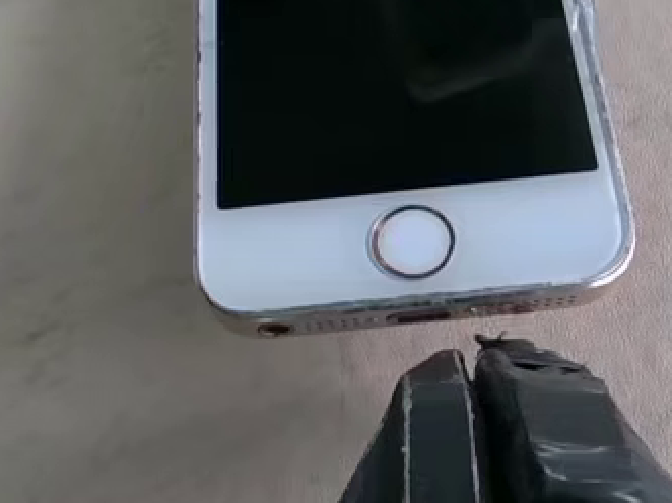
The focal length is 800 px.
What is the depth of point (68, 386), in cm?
12.3
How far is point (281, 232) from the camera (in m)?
0.107
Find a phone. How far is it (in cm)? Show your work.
Pixel: (407, 147)
Opposite edges: (197, 80), (599, 80)
Span in the image = 599 − 197 = 402 px
Physical span ≈ 5.8 cm
Distance from the camera = focal length × physical span ÷ span in the image = 800 × 5.8 ÷ 402 = 11.5 cm
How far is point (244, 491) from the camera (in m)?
0.117
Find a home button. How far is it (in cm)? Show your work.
Pixel: (411, 240)
Opposite edges: (370, 242), (453, 242)
Span in the image = 453 − 370 = 83 px
Physical span ≈ 1.1 cm
Distance from the camera = focal length × physical span ÷ span in the image = 800 × 1.1 ÷ 83 = 10.6 cm
